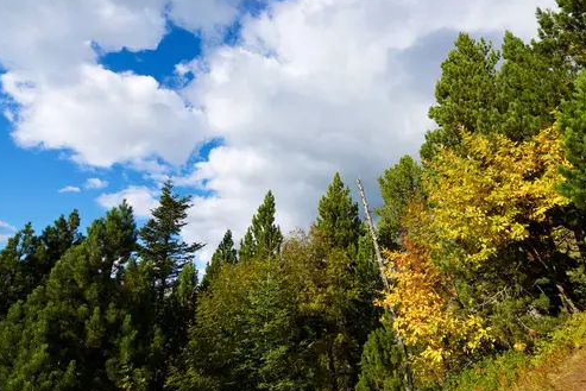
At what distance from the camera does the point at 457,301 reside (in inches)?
523

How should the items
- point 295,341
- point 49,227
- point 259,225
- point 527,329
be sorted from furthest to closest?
point 259,225 > point 295,341 > point 49,227 > point 527,329

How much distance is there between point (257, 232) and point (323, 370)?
16.6m

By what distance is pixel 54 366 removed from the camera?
11745 millimetres

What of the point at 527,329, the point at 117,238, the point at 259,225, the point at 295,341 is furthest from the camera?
the point at 259,225

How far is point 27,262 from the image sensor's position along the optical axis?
1679 cm

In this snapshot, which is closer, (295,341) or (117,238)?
(117,238)

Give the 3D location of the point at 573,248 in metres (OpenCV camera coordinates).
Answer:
(9.82, 1.87, 12.67)

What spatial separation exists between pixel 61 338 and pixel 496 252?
14350 mm

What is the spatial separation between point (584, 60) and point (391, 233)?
18096 millimetres

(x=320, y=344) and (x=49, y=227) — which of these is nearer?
(x=49, y=227)

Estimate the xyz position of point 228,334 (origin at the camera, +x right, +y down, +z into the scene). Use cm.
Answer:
(-362, 788, 2116)

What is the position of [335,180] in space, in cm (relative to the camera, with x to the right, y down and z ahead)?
(333, -121, 2833)

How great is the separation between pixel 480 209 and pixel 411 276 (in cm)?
443

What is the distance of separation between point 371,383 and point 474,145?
9.97 m

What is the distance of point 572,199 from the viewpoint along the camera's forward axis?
8512mm

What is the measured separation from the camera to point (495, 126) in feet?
39.8

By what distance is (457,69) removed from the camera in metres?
15.6

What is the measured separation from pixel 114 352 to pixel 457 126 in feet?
50.8

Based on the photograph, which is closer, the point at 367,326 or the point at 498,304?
the point at 498,304

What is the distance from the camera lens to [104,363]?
13.2 meters

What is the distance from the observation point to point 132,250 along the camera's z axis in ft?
50.5

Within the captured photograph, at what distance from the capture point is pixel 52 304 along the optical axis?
12.7 metres
